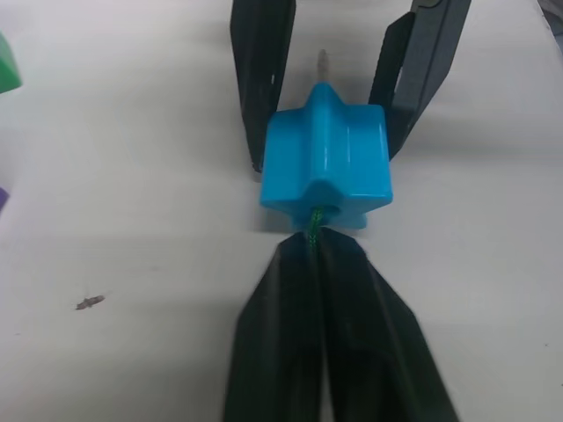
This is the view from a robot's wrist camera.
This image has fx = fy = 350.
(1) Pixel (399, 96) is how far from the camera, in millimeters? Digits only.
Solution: 92
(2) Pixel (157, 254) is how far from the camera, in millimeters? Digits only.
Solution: 101
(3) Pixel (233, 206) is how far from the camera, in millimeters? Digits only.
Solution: 109
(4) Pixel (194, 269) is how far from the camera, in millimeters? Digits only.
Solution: 99
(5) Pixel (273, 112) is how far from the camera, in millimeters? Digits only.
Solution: 98
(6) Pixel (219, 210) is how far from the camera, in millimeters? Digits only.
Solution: 108
